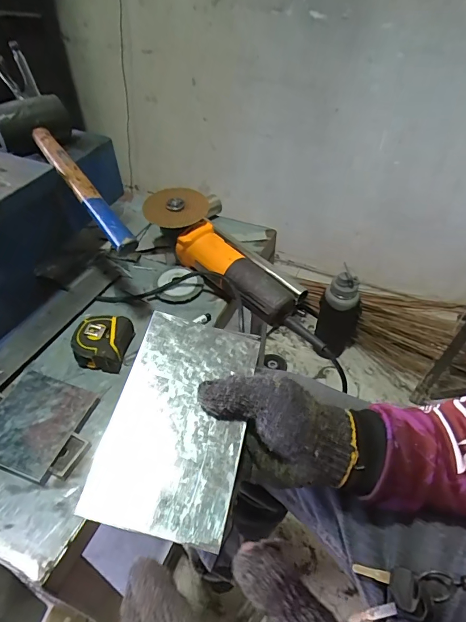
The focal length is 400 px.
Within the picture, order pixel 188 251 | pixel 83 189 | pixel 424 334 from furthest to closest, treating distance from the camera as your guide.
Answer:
pixel 424 334 → pixel 188 251 → pixel 83 189

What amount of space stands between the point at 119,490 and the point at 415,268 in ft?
4.12

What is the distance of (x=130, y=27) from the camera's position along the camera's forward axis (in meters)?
1.17

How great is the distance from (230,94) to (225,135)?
0.14 m

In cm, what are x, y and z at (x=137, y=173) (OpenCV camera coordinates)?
(-36.3, -52.4, 152.2)

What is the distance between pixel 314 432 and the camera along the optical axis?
12.10 inches

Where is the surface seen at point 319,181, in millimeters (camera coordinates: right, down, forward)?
(274, -411, 1267)

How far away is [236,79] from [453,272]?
891 millimetres

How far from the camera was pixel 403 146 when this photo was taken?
1011mm

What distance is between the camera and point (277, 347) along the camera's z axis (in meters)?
1.21

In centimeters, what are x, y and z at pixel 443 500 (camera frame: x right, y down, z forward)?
(17.4, 15.6, 32.8)

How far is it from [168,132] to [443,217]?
3.018 ft

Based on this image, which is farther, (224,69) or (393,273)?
(393,273)

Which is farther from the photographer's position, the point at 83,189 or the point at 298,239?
the point at 298,239

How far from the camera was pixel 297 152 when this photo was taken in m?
1.26

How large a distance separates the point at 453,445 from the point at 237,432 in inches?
7.06

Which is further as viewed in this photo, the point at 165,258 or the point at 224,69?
the point at 224,69

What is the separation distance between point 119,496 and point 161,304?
0.35 m

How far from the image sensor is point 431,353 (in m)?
1.07

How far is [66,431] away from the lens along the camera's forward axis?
44.3 centimetres

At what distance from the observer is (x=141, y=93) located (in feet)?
4.28

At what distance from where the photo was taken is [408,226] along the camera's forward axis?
1.21 meters

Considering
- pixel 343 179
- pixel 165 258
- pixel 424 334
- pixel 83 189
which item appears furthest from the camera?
pixel 343 179
